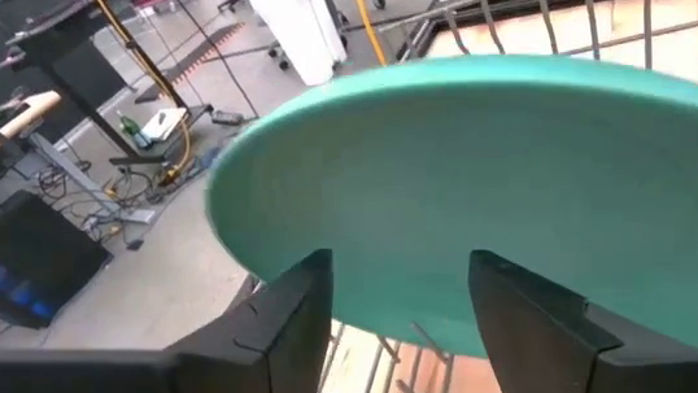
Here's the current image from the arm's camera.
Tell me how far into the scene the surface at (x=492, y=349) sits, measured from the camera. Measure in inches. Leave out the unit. 3.6
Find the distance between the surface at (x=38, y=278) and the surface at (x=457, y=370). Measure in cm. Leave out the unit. 237.4
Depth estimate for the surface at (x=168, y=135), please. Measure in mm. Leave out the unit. 2814
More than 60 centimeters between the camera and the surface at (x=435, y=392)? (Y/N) N
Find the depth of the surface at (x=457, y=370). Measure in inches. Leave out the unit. 12.2
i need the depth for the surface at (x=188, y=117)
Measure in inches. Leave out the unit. 115.2
